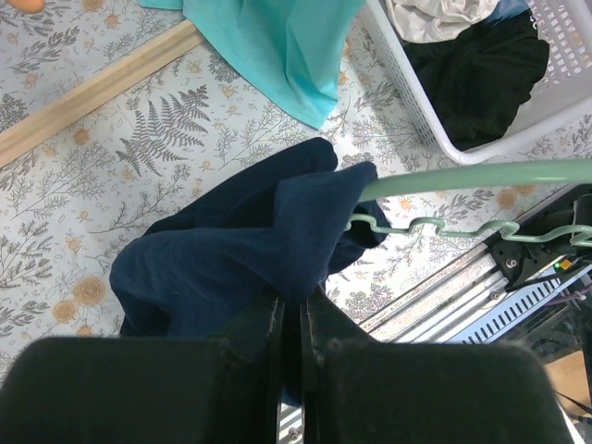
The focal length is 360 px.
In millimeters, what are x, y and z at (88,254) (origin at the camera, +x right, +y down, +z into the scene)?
(-283, 38, 480)

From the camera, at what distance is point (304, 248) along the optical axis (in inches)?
5.05

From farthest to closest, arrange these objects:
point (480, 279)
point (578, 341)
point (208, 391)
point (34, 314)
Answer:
point (578, 341)
point (480, 279)
point (34, 314)
point (208, 391)

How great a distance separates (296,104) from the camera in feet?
1.689

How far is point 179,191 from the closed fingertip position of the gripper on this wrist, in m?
0.390

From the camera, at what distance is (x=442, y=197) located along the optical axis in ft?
1.759

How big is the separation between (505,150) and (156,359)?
0.499 meters

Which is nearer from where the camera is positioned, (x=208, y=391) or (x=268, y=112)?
(x=208, y=391)

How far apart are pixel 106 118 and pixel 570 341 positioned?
1.272 metres

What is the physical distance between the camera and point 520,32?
0.471 meters

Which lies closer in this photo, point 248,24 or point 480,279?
point 248,24

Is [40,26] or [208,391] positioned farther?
[40,26]

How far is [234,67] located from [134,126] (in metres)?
0.163

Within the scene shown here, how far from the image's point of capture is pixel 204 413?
0.032 m

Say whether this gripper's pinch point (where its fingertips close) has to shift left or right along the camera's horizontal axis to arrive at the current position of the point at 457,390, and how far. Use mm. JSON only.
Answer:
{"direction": "right", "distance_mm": 18}

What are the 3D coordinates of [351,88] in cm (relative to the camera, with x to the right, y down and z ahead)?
(8.0, -20.7, 53.4)

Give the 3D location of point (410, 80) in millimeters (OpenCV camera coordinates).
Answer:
(135, -176, 432)

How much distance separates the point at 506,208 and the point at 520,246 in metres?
0.060

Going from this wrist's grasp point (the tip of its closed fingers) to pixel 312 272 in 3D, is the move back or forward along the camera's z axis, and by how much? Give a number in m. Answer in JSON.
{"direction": "back", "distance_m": 0.027}

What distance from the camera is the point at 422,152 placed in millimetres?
538

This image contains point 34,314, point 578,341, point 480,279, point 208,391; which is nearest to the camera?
point 208,391

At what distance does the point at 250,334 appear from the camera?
3.10 inches

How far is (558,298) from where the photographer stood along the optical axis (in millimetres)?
553

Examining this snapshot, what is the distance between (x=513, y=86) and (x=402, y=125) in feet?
0.492

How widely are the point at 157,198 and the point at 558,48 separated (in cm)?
59.7

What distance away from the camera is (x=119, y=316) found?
18.83 inches

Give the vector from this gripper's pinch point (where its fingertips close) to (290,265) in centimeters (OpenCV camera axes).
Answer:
(0.1, -0.5, -2.6)
